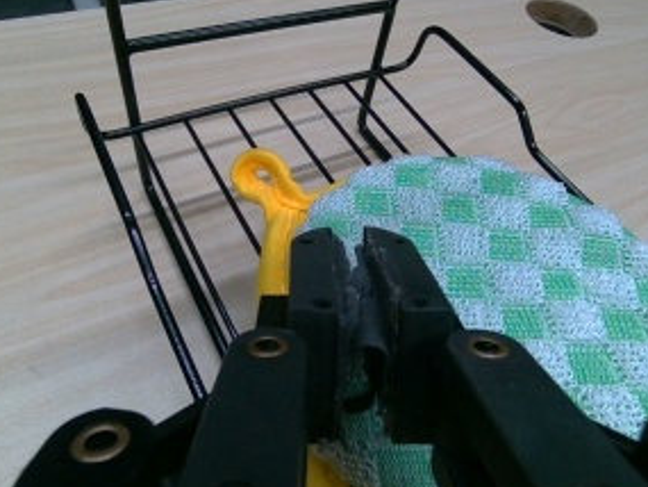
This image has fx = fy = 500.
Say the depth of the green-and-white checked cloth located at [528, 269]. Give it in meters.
0.119 m
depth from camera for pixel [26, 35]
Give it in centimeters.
25.1 cm
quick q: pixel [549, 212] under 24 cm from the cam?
Yes
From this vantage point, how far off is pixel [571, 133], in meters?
0.270 m
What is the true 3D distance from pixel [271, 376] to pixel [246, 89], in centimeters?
21.3 cm
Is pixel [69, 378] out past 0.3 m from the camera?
No
